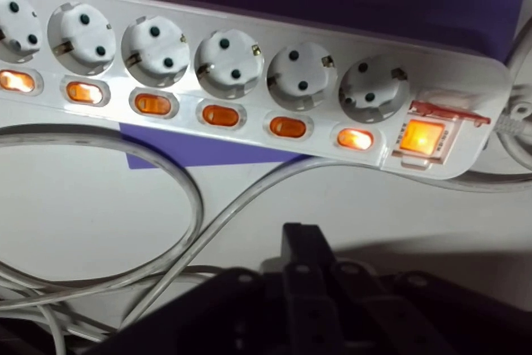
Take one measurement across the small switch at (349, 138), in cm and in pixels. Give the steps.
Real size: about 2.3 cm
Edge pixels: (337, 136), (373, 142)
Size in the image = sqrt((373 - 337)^2 + (142 - 136)^2) = 36 px
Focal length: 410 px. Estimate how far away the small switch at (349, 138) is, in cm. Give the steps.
Depth = focal length * real size / size in the image = 410 * 2.3 / 36 = 26.2 cm
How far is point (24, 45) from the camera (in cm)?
25.4
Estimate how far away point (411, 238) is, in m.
0.33
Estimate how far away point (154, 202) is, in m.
0.33
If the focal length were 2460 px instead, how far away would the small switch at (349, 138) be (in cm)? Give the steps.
Depth = focal length * real size / size in the image = 2460 * 2.3 / 36 = 157.2 cm
